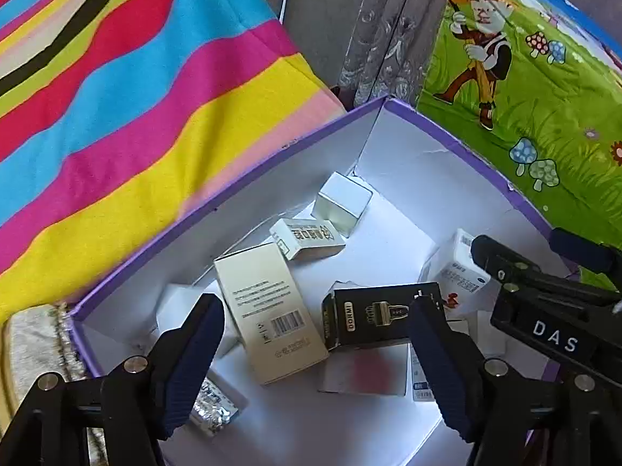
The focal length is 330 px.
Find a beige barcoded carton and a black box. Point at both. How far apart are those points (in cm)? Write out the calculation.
Beige barcoded carton: pixel (266, 318), depth ~ 21.6 cm
Black box: pixel (373, 315), depth ~ 20.8 cm
Gap in the image plane ~ 7.2 cm
Depth gap = 21.6 - 20.8 = 0.8 cm
Straight-line distance = sqrt(gap in the image plane**2 + depth gap**2) = sqrt(7.2**2 + 0.8**2) = 7.2 cm
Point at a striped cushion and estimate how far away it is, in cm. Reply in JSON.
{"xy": [66, 98], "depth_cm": 20.8}
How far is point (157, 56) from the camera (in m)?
0.218
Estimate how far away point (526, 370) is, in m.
0.196
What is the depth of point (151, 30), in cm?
22.4
